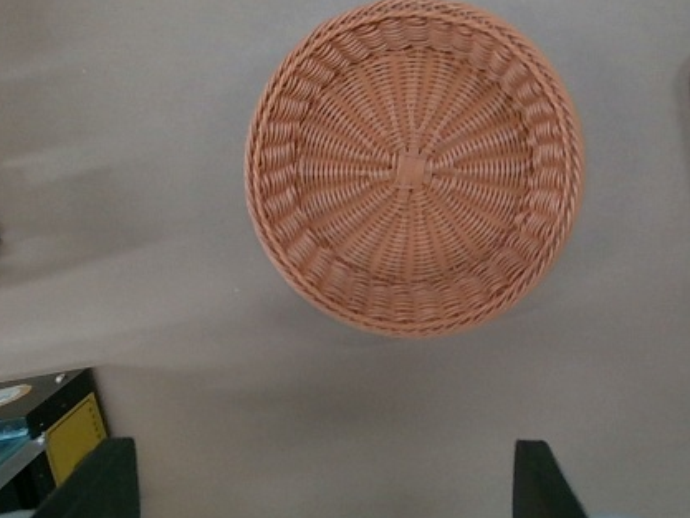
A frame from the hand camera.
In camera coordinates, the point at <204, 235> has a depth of 25 in.
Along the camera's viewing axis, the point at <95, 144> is 25 in out.
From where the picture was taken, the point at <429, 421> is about 26 in away.
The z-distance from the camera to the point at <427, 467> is 26 in.
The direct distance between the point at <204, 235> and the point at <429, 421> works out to 12 in.
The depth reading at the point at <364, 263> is 24 in.
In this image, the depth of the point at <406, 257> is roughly 24 in.
